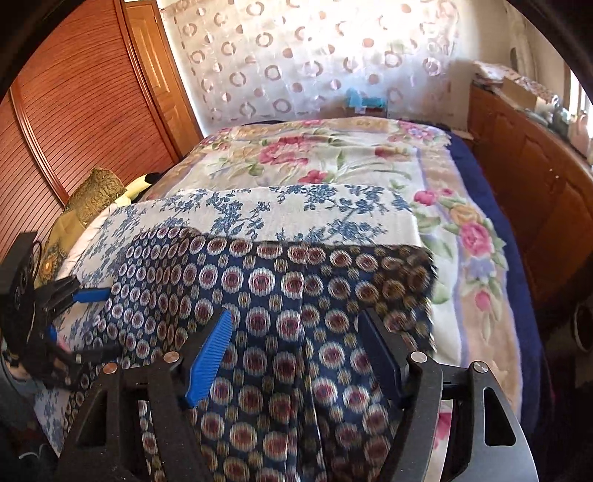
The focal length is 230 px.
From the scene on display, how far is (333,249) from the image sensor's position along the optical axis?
16.4cm

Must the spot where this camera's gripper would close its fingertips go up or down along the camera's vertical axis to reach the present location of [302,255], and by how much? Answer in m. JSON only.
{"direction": "up", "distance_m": 0.036}

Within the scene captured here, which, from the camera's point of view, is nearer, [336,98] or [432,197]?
[432,197]

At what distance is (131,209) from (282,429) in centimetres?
36.8

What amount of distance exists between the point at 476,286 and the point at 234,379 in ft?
1.642

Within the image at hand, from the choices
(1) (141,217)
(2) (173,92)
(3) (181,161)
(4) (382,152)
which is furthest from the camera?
(2) (173,92)

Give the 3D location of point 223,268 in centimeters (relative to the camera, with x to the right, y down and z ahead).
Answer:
(-5.2, 1.0, 16.4)

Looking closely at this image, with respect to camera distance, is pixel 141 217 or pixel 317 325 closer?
pixel 317 325

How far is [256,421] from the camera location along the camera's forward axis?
106mm

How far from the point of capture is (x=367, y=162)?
0.752m

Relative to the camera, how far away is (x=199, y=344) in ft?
0.262

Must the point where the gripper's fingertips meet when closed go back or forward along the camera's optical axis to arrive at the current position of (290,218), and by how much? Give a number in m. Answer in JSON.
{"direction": "forward", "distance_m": 0.077}

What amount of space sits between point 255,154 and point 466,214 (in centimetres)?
84.2

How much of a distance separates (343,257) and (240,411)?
12.2 centimetres

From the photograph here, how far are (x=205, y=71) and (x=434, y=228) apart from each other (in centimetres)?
215.0

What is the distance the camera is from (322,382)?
11.5 centimetres

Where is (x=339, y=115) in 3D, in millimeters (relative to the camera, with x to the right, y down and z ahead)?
(357, -1115, 1610)

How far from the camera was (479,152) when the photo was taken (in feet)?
3.882

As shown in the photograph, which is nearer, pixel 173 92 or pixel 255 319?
pixel 255 319

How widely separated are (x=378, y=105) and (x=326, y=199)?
1.630 metres

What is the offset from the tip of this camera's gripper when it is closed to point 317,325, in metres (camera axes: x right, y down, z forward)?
(0.013, 0.006, 0.007)

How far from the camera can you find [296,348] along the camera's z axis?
0.414 feet

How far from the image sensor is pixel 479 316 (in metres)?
0.340

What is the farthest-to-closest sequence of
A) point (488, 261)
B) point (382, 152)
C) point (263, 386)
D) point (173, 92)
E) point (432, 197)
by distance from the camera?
point (173, 92), point (382, 152), point (432, 197), point (488, 261), point (263, 386)

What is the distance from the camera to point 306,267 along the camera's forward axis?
0.515 ft

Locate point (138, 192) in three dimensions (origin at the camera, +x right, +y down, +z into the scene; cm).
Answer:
(-60.3, -23.9, 72.5)

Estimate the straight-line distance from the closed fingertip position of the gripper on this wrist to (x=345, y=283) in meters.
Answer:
0.041
